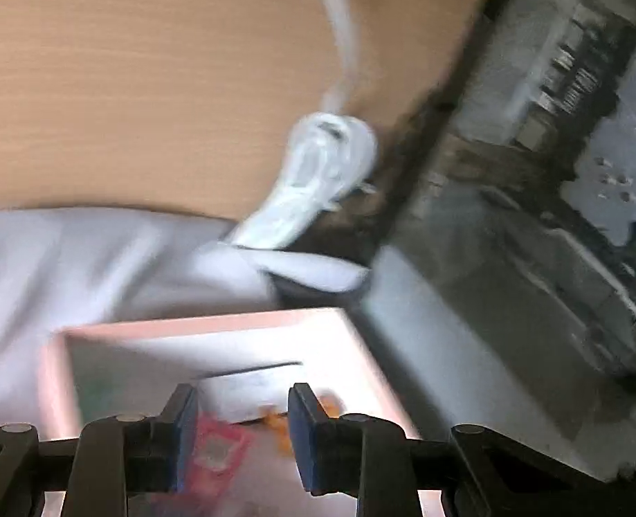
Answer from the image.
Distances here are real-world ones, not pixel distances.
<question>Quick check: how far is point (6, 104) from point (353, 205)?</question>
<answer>Close to 25.6 centimetres.</answer>
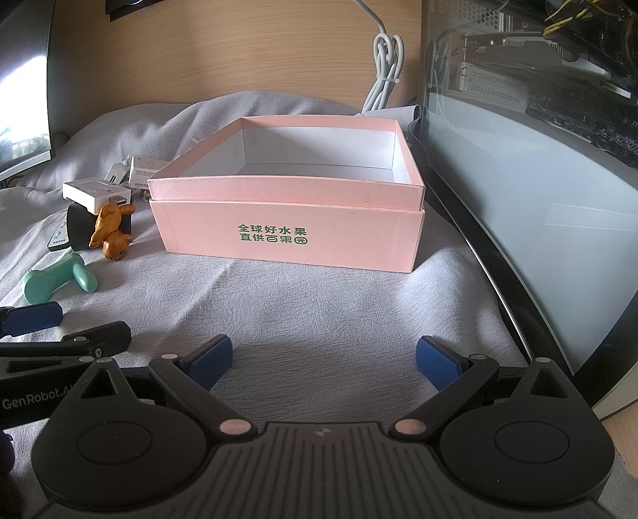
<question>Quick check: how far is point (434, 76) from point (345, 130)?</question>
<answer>Close to 13.3 centimetres.</answer>
